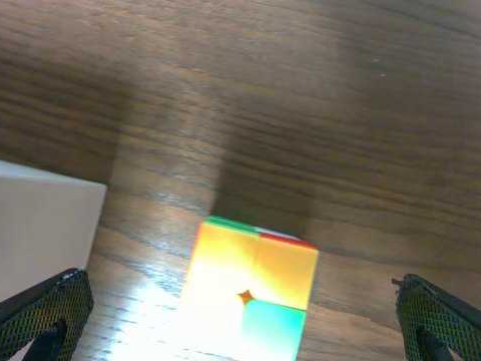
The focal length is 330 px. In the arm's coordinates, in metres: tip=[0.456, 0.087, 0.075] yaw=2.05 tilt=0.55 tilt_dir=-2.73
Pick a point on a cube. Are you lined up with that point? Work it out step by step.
Cube: at (253, 286)
Where the gripper would land: (236, 277)
Offset right in the picture ≈ 0.006 m
Offset up in the picture ≈ -0.003 m
Picture right, in the arm's axes = (cos(yaw), sin(yaw)) = (cos(2.05), sin(2.05)) = (-0.461, 0.887)
Picture up, in the arm's axes = (-sin(yaw), cos(yaw)) = (-0.887, -0.461)
Move = offset right * picture right + offset up * picture up = 0.006 * (-0.461, 0.887) + (-0.003) * (-0.887, -0.461) = (0.000, 0.007) m
Target = tip + move = (0.456, 0.087) + (0.000, 0.007) = (0.456, 0.094) m
Length of the move = sqrt(0.000^2 + 0.007^2) = 0.007 m
Lined up (within 0.02 m)? 0.007 < 0.02, so yes
